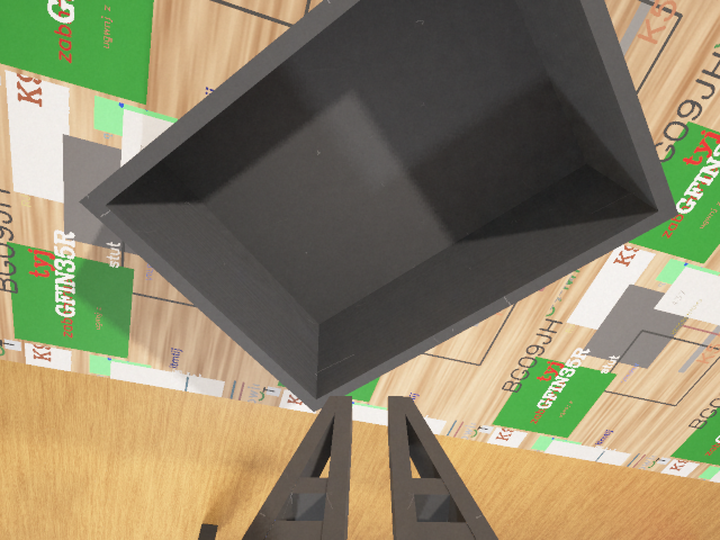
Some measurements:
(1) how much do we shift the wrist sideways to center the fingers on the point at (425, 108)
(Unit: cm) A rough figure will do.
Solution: 3 right
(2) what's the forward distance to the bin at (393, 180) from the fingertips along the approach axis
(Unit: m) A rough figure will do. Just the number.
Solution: 0.16
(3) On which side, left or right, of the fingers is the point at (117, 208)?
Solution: left
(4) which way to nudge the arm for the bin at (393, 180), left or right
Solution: right
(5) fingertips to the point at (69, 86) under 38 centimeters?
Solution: Yes.
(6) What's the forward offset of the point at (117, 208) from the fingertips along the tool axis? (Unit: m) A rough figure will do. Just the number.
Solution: 0.10
